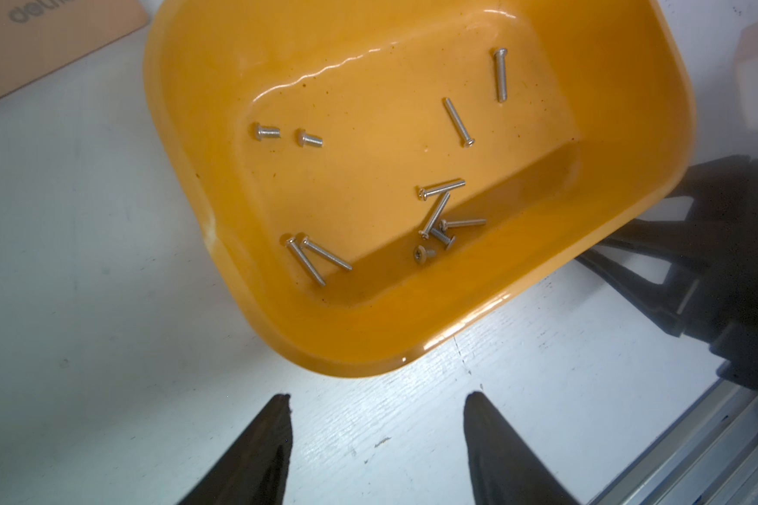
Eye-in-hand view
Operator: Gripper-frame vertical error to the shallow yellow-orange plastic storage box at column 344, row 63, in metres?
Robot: Up 0.10 metres
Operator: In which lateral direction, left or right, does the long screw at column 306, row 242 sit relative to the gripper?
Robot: Left
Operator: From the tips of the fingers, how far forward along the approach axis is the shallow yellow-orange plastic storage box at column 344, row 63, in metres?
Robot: 0.15 metres
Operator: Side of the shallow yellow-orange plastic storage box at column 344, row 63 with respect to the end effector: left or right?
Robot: Left
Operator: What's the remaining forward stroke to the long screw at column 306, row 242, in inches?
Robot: 3 inches
